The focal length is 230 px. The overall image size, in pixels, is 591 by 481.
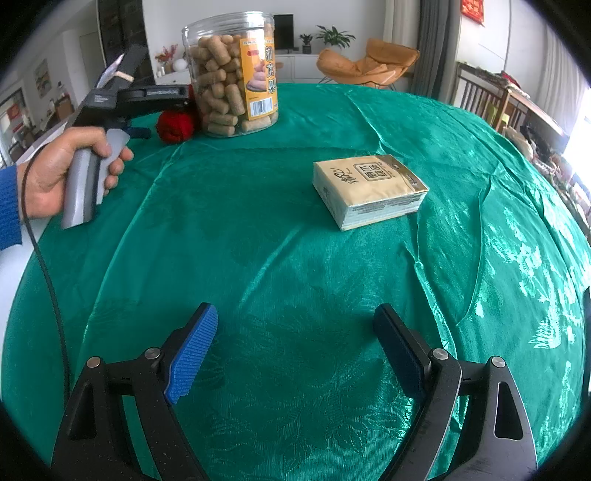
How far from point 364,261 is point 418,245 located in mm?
43

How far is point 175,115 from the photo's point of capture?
0.208 meters

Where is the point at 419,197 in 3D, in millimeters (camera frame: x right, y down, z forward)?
(89, -34, 140)

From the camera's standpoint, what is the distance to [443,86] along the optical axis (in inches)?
55.70

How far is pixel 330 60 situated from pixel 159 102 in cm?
180.8

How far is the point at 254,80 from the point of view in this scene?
183mm

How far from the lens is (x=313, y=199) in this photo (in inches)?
6.36

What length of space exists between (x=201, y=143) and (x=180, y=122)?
3.9cm

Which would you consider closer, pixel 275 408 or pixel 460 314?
pixel 275 408

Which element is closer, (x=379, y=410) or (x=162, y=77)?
(x=379, y=410)

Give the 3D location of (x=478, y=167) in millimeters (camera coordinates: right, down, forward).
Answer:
(237, -100, 206)

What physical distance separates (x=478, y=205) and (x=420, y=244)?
102 mm

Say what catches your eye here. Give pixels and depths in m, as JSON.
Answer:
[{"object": "beige tissue pack", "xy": [369, 188], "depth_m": 0.133}]

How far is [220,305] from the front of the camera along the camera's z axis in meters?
0.114

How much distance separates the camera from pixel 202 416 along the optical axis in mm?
78

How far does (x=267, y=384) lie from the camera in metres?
0.090

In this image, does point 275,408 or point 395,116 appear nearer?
point 275,408

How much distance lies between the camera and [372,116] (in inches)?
10.70
